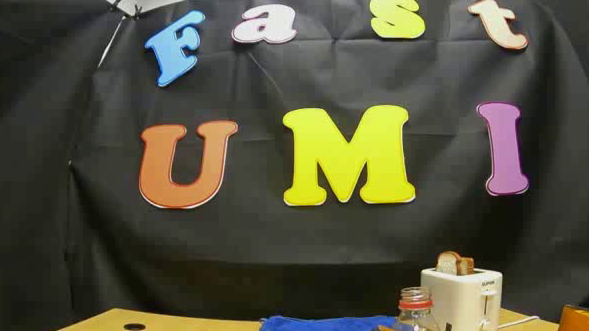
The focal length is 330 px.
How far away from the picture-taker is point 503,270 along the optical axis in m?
0.623

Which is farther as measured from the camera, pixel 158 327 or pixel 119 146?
pixel 119 146

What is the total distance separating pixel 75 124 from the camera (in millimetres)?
884

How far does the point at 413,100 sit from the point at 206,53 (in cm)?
71.9

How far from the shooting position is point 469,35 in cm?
82.2

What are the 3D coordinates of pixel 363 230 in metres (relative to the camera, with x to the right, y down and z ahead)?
(0.172, 0.181, 0.755)

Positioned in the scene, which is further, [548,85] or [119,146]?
[119,146]

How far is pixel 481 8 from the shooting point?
811 mm

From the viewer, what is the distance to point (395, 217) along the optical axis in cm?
75.5

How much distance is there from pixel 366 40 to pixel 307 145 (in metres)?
0.458

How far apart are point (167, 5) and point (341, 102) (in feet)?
3.309

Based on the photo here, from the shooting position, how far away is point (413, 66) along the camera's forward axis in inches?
34.57

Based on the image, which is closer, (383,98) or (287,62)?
(383,98)

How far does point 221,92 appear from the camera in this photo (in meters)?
0.963

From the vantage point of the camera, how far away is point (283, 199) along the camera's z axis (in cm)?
80.2

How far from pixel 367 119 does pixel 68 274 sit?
3.364ft

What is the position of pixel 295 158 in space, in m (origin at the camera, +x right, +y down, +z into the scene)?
(0.003, -0.021, 0.837)

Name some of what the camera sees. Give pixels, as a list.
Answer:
- clear water bottle (421,325)
